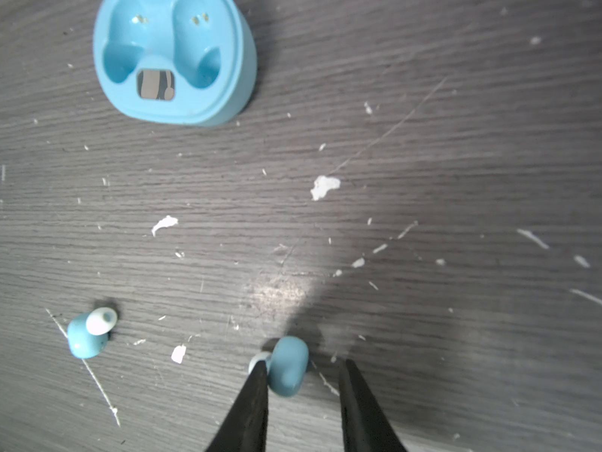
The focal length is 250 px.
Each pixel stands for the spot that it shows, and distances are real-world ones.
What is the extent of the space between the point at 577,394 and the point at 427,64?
105mm

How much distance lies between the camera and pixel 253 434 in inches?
2.43

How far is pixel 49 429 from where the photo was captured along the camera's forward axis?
0.579 feet

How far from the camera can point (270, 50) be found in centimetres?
8.9

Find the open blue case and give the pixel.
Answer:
(175, 59)

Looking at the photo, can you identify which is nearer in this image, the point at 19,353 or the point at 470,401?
the point at 470,401

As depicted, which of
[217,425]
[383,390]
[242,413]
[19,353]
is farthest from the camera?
[19,353]

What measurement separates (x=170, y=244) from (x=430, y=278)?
108 mm

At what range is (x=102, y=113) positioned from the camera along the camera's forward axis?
0.116m

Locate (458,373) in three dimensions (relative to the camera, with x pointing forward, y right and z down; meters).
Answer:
(0.086, 0.055, 0.048)

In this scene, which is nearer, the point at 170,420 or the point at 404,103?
the point at 404,103

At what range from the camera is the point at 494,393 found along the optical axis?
83 mm

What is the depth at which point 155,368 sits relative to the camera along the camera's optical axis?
132 mm

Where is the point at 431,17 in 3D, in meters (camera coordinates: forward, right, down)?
(0.073, 0.038, -0.057)

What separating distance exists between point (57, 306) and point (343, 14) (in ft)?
0.660

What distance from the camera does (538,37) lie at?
6.6 cm

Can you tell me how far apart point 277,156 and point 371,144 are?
0.034 meters

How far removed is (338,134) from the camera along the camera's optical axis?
8.6cm
